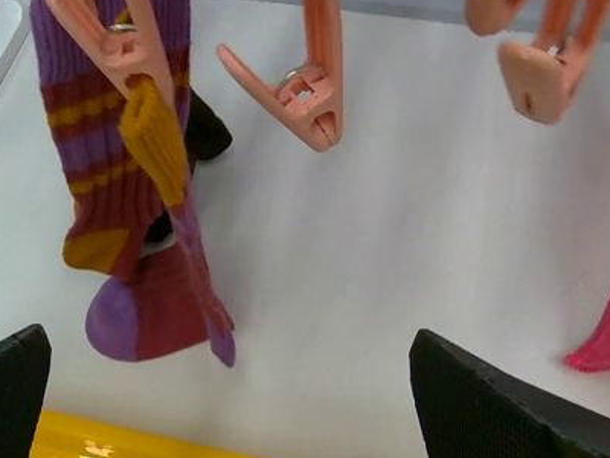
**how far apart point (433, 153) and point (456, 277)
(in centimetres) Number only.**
11.4

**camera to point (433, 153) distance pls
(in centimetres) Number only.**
51.3

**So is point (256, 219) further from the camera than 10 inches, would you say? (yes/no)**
yes

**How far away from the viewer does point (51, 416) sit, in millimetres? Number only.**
336

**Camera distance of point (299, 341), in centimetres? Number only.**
42.5

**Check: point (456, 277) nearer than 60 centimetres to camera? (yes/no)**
yes

